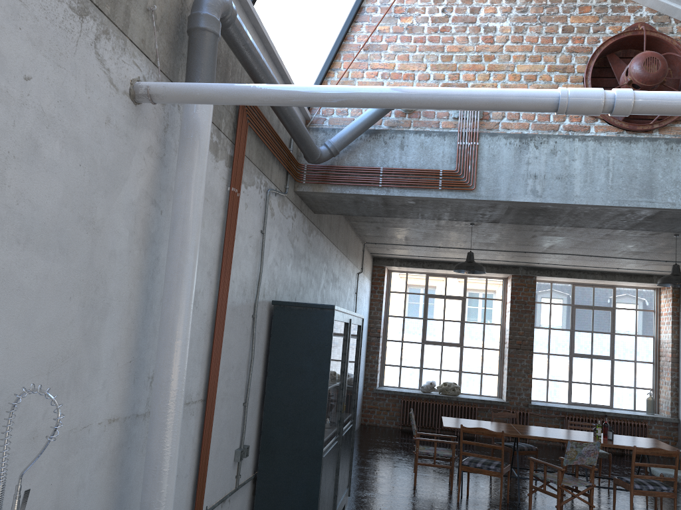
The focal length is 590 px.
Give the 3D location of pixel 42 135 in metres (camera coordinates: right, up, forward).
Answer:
(-1.08, 0.43, 2.13)

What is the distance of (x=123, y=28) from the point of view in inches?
103

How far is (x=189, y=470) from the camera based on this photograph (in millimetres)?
3688

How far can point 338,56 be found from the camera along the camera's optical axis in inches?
242

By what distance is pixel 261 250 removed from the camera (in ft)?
16.1

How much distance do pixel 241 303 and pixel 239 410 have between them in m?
0.85

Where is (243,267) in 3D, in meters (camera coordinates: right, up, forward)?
(-0.74, -0.09, 4.47)

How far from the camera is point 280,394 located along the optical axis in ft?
16.7

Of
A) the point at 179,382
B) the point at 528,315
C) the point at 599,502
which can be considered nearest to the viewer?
the point at 179,382

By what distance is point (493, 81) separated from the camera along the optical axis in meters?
5.86

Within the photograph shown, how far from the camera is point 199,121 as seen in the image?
292cm

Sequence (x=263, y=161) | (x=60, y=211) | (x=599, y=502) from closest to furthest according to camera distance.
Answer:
(x=60, y=211) < (x=263, y=161) < (x=599, y=502)

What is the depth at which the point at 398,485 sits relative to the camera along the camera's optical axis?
827 cm

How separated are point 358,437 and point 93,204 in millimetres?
10188

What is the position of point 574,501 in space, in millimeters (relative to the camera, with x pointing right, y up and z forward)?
(3269, -3445, 8246)

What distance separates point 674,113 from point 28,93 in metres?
2.45

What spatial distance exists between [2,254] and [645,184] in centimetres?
525

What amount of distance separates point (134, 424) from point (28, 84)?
66.8 inches

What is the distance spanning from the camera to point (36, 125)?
209 cm

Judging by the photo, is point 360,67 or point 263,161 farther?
point 360,67

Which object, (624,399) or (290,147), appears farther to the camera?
(624,399)

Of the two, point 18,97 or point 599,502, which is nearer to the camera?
point 18,97

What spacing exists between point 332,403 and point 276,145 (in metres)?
2.43
